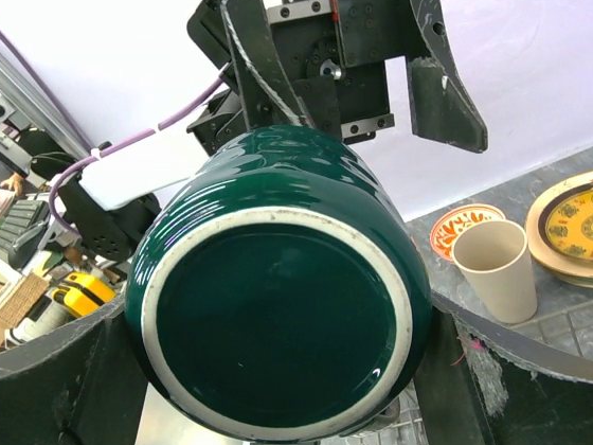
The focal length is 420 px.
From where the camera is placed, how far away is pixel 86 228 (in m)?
0.501

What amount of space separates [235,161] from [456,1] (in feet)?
2.191

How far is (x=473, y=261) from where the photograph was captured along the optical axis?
0.554 meters

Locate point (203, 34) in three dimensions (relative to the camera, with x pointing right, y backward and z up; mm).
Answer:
(-73, -328, 149)

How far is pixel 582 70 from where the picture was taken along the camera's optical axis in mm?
699

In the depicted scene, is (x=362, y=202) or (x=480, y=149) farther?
(x=480, y=149)

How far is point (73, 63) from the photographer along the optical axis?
0.731m

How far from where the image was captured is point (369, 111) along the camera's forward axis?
0.292m

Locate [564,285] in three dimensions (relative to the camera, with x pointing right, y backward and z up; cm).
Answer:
(36.0, -55.7, -8.5)

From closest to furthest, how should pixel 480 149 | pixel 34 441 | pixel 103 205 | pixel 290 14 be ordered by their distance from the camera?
pixel 34 441, pixel 480 149, pixel 290 14, pixel 103 205

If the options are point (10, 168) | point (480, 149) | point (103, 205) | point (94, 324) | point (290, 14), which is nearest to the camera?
point (94, 324)

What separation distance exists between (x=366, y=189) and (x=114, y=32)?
0.741 m

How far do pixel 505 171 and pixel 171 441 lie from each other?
2.640 ft

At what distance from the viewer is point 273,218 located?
92 mm

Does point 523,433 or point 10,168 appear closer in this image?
point 523,433

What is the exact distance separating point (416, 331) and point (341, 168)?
4.8 centimetres

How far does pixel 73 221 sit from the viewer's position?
49.8 centimetres

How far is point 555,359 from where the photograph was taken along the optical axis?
7.7 cm

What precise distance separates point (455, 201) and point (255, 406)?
29.43 inches

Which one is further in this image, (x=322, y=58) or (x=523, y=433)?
(x=322, y=58)

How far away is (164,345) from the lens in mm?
105

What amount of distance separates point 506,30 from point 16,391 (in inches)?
30.88

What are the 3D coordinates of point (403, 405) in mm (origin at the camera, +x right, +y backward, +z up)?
(144, -551, -245)
